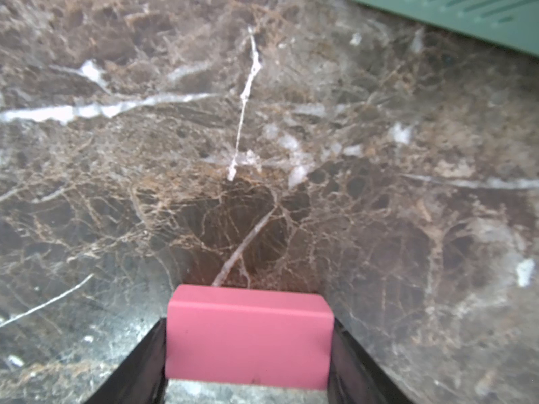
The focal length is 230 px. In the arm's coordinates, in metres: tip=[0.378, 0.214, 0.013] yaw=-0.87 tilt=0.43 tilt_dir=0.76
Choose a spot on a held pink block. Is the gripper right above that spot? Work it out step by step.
Held pink block: pixel (248, 350)
Going straight down, the gripper lands at: (247, 332)
Error right in the picture ≈ 0.001 m
Error up in the picture ≈ 0.002 m
Picture right, in the arm's axes = (cos(yaw), sin(yaw)) = (cos(-0.87), sin(-0.87)) = (0.645, -0.764)
Picture up, in the arm's axes = (-sin(yaw), cos(yaw)) = (0.764, 0.645)
Move = error right × picture right + error up × picture up = 0.001 × (0.645, -0.764) + 0.002 × (0.764, 0.645) = (0.002, 0.001) m
Goal = tip + move = (0.378, 0.214) + (0.002, 0.001) = (0.380, 0.215) m
Length of the move = √(0.002² + 0.001²) = 0.002 m
Lined up (within 0.02 m)? 0.002 < 0.02, so yes
